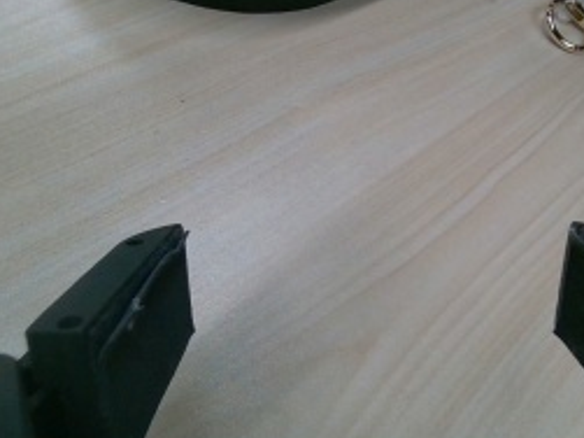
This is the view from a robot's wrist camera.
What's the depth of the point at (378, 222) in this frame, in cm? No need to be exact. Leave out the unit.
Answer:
16
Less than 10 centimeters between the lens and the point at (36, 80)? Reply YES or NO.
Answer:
NO
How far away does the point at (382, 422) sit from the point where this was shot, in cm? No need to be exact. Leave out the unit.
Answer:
13
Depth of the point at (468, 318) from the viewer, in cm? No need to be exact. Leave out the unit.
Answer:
15
